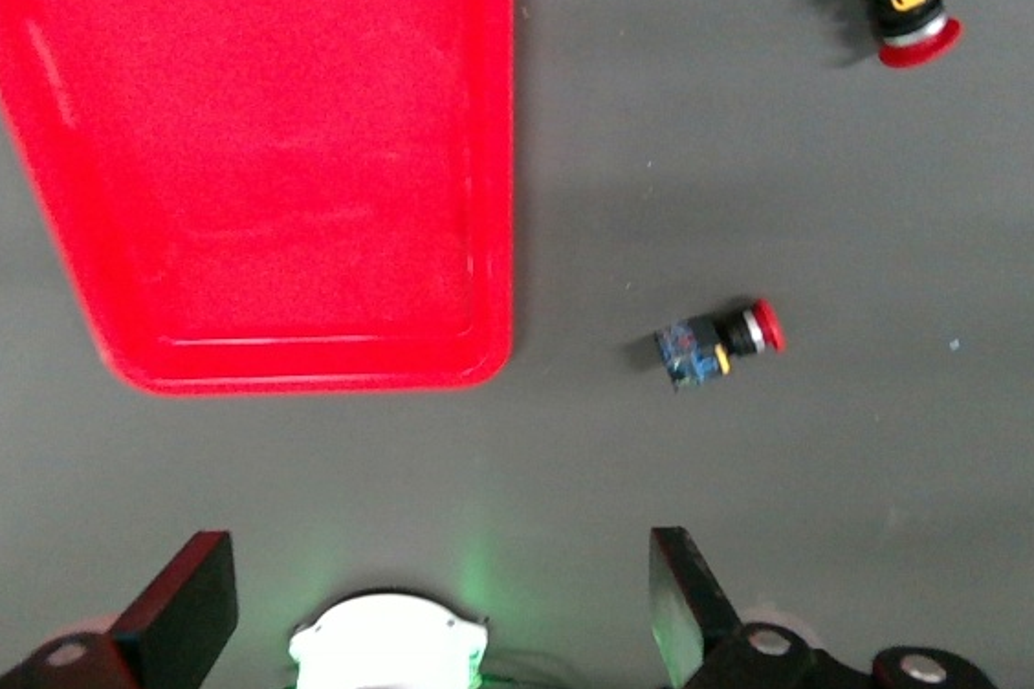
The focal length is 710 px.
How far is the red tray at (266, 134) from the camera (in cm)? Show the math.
True span ≈ 26.8 cm
Opposite edges: (10, 128), (512, 128)
Apparent span = 512 - 10 = 502 px
Depth = focal length · true span / apparent span = 710 · 26.8 / 502 = 37.9 cm
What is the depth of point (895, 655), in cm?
10.1
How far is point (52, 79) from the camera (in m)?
0.380
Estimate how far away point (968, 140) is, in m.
0.417
